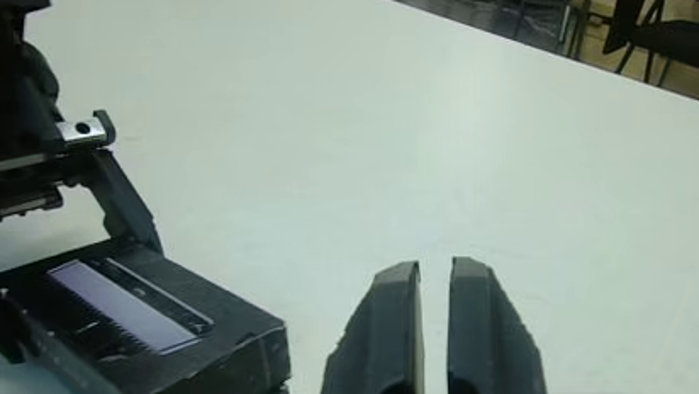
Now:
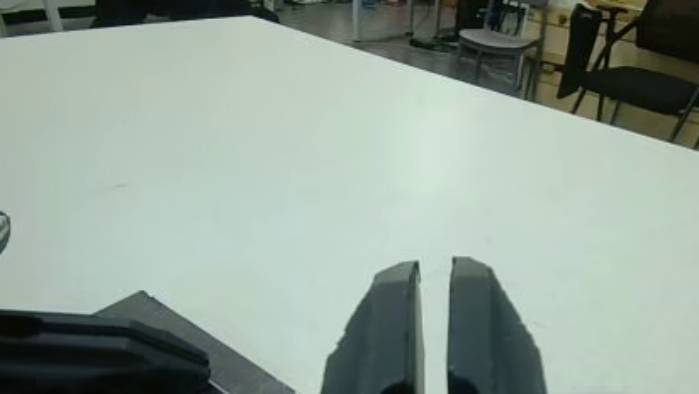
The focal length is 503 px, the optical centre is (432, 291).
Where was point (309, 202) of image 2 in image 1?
[330, 164]
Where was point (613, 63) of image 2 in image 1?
[666, 16]
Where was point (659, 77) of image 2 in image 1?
out of view
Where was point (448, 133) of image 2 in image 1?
[479, 92]
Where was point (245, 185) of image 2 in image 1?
[266, 144]
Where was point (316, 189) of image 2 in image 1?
[338, 149]
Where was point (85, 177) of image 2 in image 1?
hidden
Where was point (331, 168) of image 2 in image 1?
[355, 128]
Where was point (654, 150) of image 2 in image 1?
out of view
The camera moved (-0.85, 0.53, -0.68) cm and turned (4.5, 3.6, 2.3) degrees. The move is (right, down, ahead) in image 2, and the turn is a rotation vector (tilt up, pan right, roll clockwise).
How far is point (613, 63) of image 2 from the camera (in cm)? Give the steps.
Same point in image 1: (666, 16)
Lens distortion: small
With the camera's turn undone = (666, 16) rotated by (-4.5, -3.6, -2.3) degrees = (611, 64)
Disparity in x = 611 - 613 = -2 px, too small to triangulate
Depth by eye: about 234.9 cm
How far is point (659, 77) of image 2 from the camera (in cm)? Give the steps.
Same point in image 1: out of view, so can't triangulate
Depth by eye: about 220.6 cm
